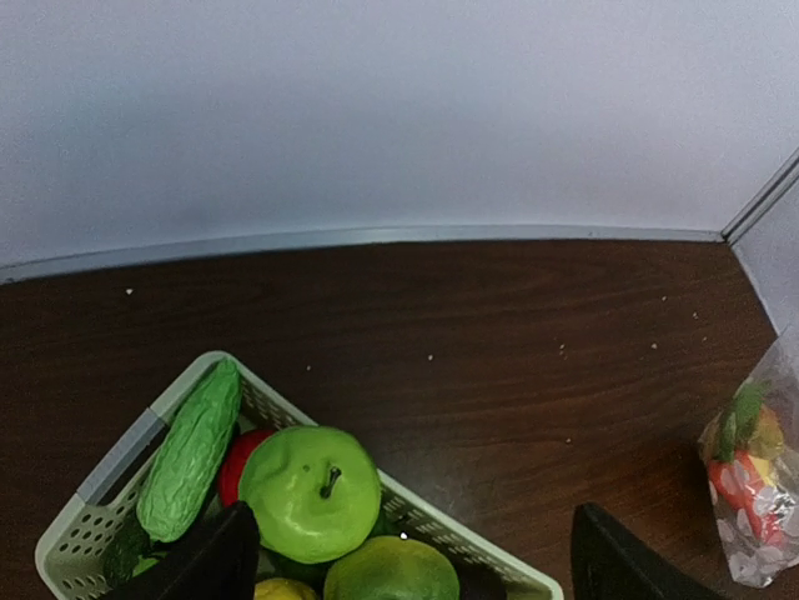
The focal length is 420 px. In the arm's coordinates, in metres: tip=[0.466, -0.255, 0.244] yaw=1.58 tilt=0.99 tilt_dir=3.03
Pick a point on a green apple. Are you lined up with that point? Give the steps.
Green apple: at (310, 491)
Going straight down, the gripper lands at: (370, 538)
Gap right in the image: about -0.032 m
Gap up in the image: about 0.020 m
Image right, in the arm's axes = (cos(yaw), sin(yaw)) = (cos(1.58), sin(1.58)) = (-0.009, 1.000)
Image up, in the arm's axes = (-sin(yaw), cos(yaw)) = (-1.000, -0.009)
Move = gap right * image right + gap up * image up = -0.032 * (-0.009, 1.000) + 0.020 * (-1.000, -0.009) = (-0.020, -0.032) m
Goal = tip + move = (0.466, -0.255) + (-0.020, -0.032) = (0.446, -0.287) m
Length of the move = sqrt((-0.020)^2 + (-0.032)^2) = 0.038 m
Lined up (within 0.02 m)? 0.038 >= 0.02, so no
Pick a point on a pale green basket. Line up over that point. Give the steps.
Pale green basket: at (475, 540)
Going straight down, the gripper lands at: (370, 538)
Gap right in the image: about 0.067 m
Gap up in the image: about -0.001 m
Image right, in the arm's axes = (cos(yaw), sin(yaw)) = (cos(1.58), sin(1.58)) = (-0.009, 1.000)
Image up, in the arm's axes = (-sin(yaw), cos(yaw)) = (-1.000, -0.009)
Move = gap right * image right + gap up * image up = 0.067 * (-0.009, 1.000) + (-0.001) * (-1.000, -0.009) = (0.000, 0.067) m
Goal = tip + move = (0.466, -0.255) + (0.000, 0.067) = (0.466, -0.188) m
Length of the move = sqrt(0.000^2 + 0.067^2) = 0.067 m
Lined up to begin with (within 0.02 m)? 0.067 >= 0.02, so no
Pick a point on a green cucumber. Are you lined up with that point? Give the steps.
Green cucumber: at (190, 448)
Going straight down, the gripper lands at: (370, 538)
Gap right in the image: about -0.113 m
Gap up in the image: about 0.043 m
Image right, in the arm's axes = (cos(yaw), sin(yaw)) = (cos(1.58), sin(1.58)) = (-0.009, 1.000)
Image up, in the arm's axes = (-sin(yaw), cos(yaw)) = (-1.000, -0.009)
Move = gap right * image right + gap up * image up = -0.113 * (-0.009, 1.000) + 0.043 * (-1.000, -0.009) = (-0.042, -0.113) m
Goal = tip + move = (0.466, -0.255) + (-0.042, -0.113) = (0.424, -0.368) m
Length of the move = sqrt((-0.042)^2 + (-0.113)^2) = 0.121 m
Lined up (within 0.02 m)? 0.121 >= 0.02, so no
